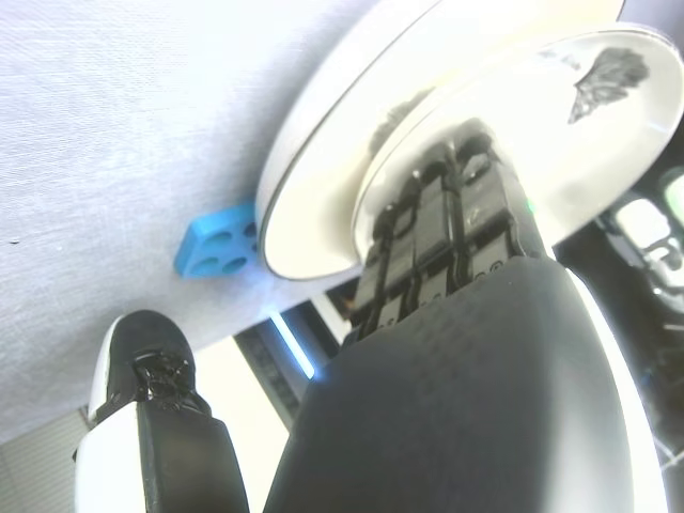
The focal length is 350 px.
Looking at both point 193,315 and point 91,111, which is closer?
point 91,111

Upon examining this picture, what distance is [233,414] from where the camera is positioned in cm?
47.2

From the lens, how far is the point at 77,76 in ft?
0.229

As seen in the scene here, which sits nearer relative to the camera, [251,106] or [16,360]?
[251,106]

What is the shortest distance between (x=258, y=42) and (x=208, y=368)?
47.6cm

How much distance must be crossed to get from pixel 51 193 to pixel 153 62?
0.145 feet

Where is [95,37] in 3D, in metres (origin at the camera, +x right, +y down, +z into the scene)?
(-0.052, -0.046, 0.066)

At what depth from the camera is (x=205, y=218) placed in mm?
136

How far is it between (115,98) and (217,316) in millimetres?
180

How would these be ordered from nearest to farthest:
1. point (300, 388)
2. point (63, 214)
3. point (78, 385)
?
point (63, 214) < point (78, 385) < point (300, 388)

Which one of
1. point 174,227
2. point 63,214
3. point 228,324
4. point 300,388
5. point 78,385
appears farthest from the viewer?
point 300,388

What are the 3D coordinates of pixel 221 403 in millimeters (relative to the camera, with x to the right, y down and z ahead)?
(-194, 176, 475)

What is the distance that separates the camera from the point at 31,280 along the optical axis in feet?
0.359

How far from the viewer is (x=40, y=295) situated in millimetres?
117

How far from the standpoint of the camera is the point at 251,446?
0.458 meters

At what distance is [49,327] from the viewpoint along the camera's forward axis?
136 mm

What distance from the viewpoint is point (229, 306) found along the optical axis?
236 mm

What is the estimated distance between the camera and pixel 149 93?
82mm

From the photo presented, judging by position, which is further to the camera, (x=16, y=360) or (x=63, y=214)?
(x=16, y=360)

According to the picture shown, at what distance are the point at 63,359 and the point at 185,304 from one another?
5.8 centimetres

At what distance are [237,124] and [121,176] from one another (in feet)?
0.118

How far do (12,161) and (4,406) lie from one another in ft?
0.527

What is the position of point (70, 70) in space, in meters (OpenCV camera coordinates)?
(-0.059, -0.041, 0.068)
